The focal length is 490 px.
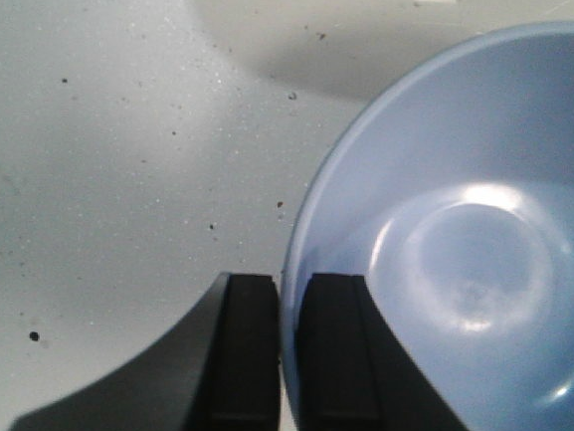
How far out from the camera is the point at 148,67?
16.1 centimetres

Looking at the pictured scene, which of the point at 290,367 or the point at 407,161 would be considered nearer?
the point at 290,367

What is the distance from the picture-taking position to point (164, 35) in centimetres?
16.1

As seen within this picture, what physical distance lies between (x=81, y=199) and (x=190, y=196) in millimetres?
34

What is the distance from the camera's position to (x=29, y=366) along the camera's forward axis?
15.7 centimetres

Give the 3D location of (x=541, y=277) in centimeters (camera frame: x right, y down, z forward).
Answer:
(8.3, 2.0, 16.1)

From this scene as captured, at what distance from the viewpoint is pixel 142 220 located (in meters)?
0.160

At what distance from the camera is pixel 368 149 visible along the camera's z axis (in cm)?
12.4

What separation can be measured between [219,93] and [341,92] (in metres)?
0.041

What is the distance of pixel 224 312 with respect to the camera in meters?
0.099

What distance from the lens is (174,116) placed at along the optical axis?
16.1 centimetres

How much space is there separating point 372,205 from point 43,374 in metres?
0.115

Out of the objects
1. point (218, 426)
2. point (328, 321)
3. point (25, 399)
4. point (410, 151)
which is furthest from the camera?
point (25, 399)

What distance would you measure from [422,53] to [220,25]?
6.9 cm

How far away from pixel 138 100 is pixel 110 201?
3.4 cm

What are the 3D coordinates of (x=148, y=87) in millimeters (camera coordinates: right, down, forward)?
(-45, -42, 161)

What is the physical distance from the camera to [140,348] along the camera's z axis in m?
0.159

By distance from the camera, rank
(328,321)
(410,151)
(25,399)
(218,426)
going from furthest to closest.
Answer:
(25,399) > (410,151) > (328,321) > (218,426)

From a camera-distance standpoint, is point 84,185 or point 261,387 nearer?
point 261,387

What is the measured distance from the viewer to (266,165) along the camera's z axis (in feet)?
0.533

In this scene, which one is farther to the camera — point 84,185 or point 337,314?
point 84,185

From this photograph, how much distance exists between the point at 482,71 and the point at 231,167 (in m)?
0.081

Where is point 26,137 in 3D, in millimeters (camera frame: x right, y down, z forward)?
(-83, -25, 158)
